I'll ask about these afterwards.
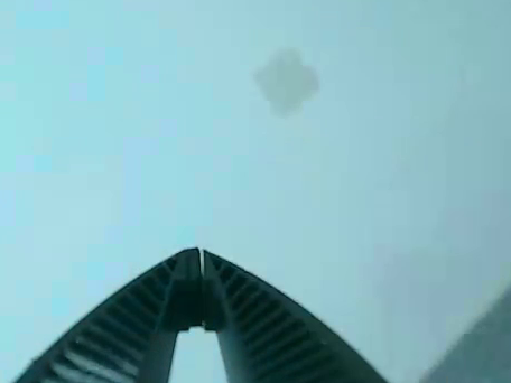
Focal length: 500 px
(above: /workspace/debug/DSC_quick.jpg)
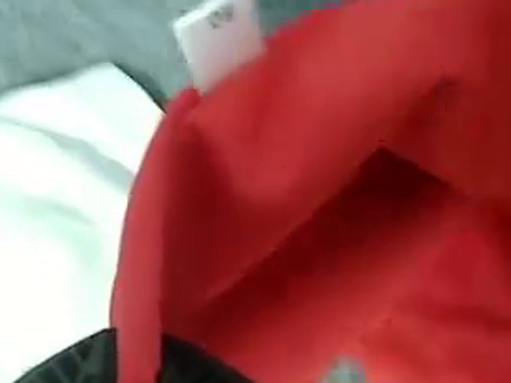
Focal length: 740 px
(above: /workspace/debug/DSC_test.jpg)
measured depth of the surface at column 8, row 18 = 9 inches
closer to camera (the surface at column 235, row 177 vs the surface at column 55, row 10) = The surface at column 235, row 177
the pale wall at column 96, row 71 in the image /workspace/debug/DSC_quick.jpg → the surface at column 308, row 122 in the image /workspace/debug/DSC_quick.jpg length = 9 inches
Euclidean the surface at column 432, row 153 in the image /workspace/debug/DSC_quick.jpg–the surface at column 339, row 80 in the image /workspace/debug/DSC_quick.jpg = 5 inches
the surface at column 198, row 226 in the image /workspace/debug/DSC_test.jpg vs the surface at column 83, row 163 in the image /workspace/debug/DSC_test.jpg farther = The surface at column 83, row 163 in the image /workspace/debug/DSC_test.jpg
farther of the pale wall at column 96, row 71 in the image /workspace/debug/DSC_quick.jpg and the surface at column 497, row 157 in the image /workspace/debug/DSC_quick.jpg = The surface at column 497, row 157 in the image /workspace/debug/DSC_quick.jpg
